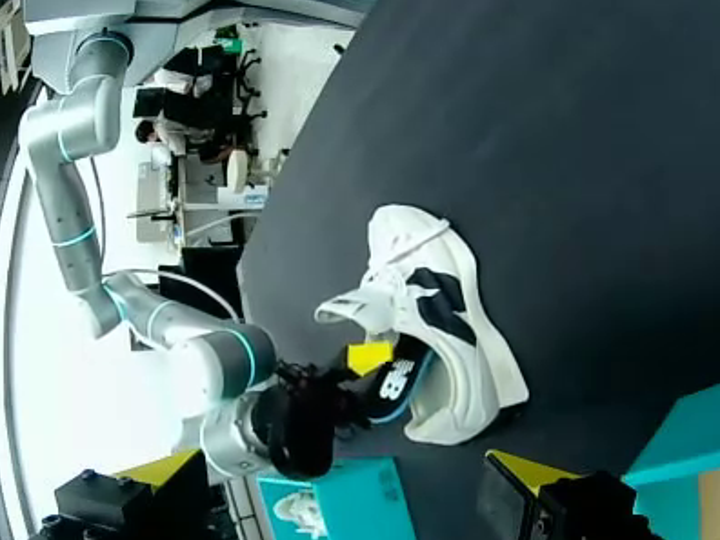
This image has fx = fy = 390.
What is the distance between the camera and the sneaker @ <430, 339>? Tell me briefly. Maybe 0.344 meters.
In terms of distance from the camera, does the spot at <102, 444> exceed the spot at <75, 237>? yes
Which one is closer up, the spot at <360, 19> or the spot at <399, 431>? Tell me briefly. It looks like the spot at <399, 431> is nearer.
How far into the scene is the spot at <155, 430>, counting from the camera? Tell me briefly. I'd estimate 2.666 meters.
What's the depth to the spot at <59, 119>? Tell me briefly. Depth: 0.451 meters.
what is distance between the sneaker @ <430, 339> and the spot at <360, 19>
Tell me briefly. roughly 0.856 meters
